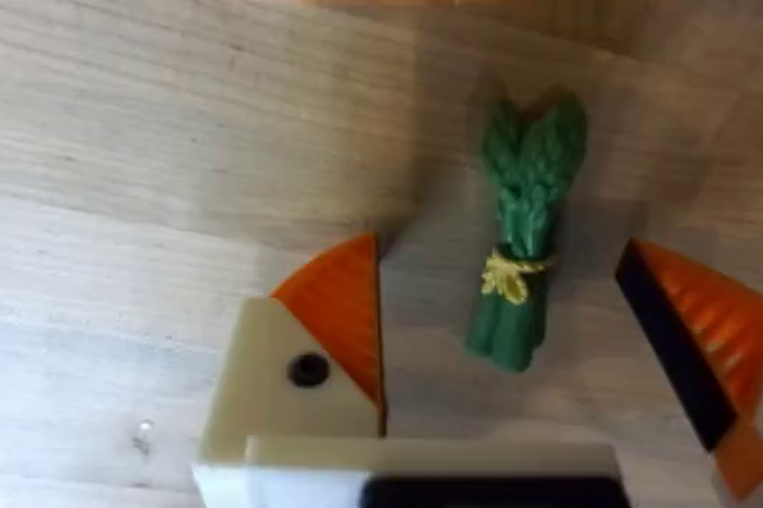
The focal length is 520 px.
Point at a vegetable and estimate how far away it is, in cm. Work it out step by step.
Location: (521, 228)
Endpoints: (515, 371), (537, 109)
Span in pixels = √((537 - 515)² + (371 - 109)²) = 263 px
Actual span ≈ 9.7 cm
Depth = focal length · actual span / span in pixels = 520 · 9.7 / 263 = 19.2 cm
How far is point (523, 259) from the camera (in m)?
0.185
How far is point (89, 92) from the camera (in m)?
0.175
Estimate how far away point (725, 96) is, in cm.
19.0
